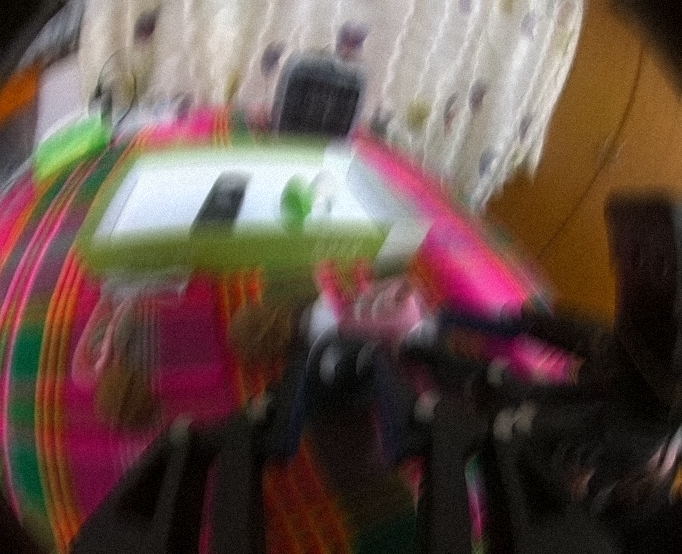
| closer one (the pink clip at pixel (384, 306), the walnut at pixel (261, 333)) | the walnut |
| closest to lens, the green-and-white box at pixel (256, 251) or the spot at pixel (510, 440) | the spot at pixel (510, 440) |
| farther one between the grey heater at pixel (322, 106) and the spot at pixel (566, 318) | the grey heater at pixel (322, 106) |
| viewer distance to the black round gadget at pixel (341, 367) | 4.4 inches |
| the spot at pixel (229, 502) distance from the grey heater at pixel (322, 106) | 14.2 inches |
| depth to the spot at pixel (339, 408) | 4.4 inches |
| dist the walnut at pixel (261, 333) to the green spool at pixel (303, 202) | 4.2 inches |
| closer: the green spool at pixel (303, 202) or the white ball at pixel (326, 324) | the white ball |
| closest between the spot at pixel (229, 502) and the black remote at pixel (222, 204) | the spot at pixel (229, 502) |
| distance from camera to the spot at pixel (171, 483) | 1.6 inches |
